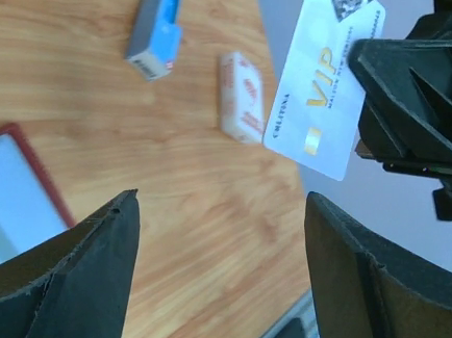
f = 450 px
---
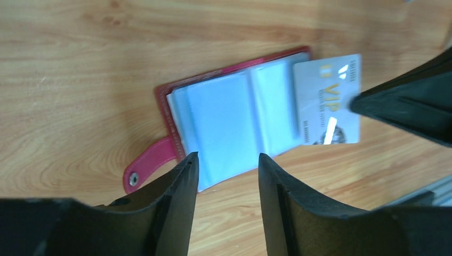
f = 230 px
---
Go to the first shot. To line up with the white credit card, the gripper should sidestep right.
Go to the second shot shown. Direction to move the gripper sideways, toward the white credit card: right.
